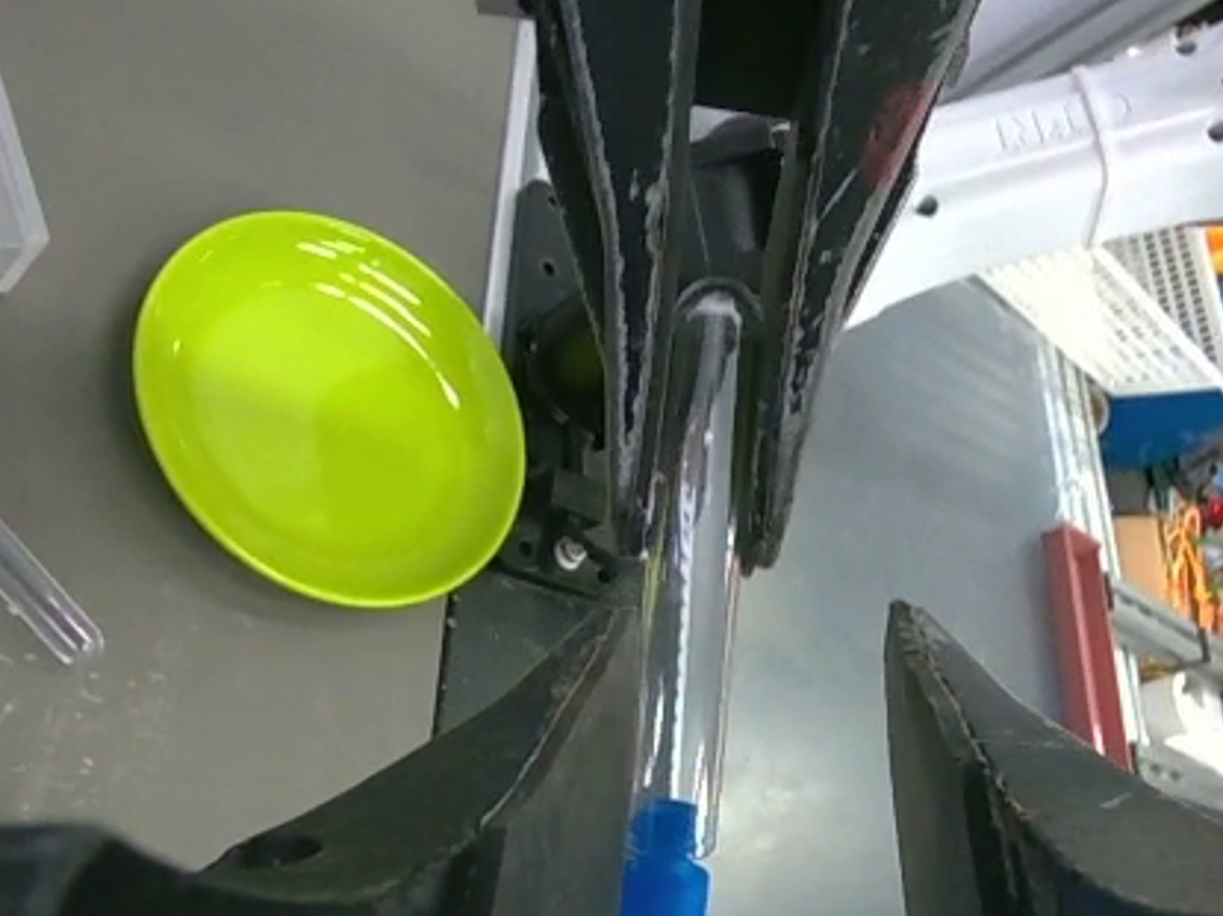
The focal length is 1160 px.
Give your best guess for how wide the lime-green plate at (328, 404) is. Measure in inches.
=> Somewhere near 5.9 in.
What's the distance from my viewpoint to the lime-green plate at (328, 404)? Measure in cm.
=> It's 42.2 cm away.
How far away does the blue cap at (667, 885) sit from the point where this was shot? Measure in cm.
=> 14.9 cm or so.
